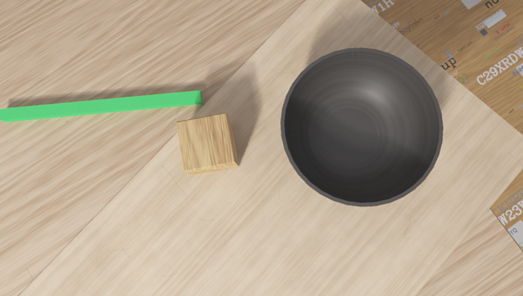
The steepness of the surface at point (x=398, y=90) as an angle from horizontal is 58°.
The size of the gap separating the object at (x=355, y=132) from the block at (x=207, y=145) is 4 cm.
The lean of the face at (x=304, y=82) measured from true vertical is 17°.
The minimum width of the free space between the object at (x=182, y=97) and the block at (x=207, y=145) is 2 cm.
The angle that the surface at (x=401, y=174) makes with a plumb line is 31°.
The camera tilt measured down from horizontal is 82°.
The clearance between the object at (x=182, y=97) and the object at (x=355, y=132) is 8 cm.
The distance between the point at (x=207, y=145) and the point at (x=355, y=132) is 13 cm.
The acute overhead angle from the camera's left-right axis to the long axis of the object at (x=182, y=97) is 5°.
